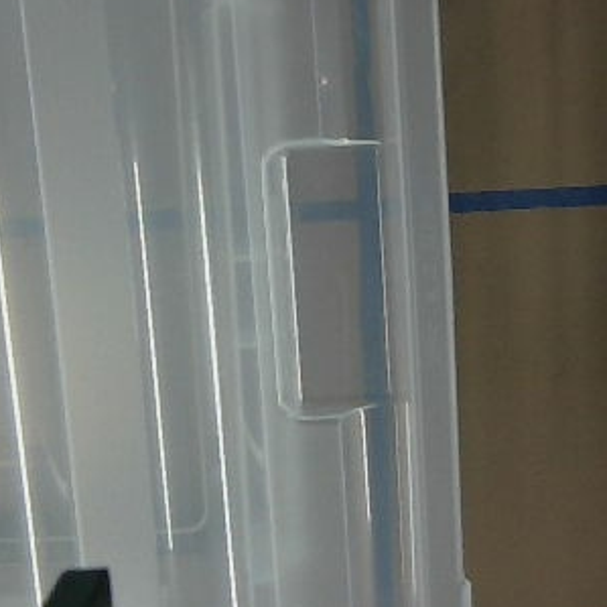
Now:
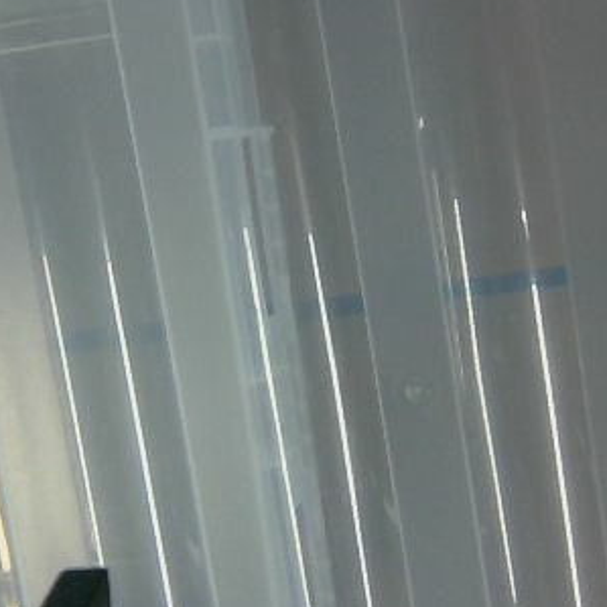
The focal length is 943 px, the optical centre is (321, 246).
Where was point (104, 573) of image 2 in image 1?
on the gripper
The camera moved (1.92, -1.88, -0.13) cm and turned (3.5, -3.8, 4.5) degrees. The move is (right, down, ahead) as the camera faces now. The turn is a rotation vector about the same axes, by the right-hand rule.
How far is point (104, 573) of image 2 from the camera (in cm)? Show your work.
Same point in image 1: it moves with the camera, so can't triangulate
Depth by eye ≈ 15.0 cm
